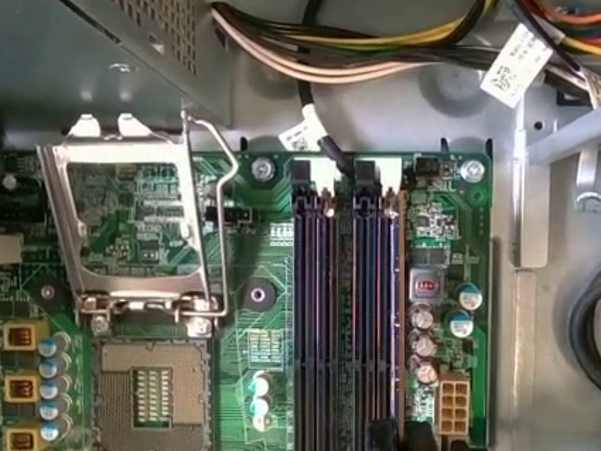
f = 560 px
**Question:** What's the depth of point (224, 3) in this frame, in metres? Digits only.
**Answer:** 0.186

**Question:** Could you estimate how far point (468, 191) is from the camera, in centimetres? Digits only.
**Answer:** 18.9

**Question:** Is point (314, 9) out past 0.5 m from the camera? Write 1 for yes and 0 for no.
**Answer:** 0

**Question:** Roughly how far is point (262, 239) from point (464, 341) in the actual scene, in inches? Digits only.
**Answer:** 3.1

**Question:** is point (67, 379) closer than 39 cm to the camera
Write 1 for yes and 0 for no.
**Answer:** 1

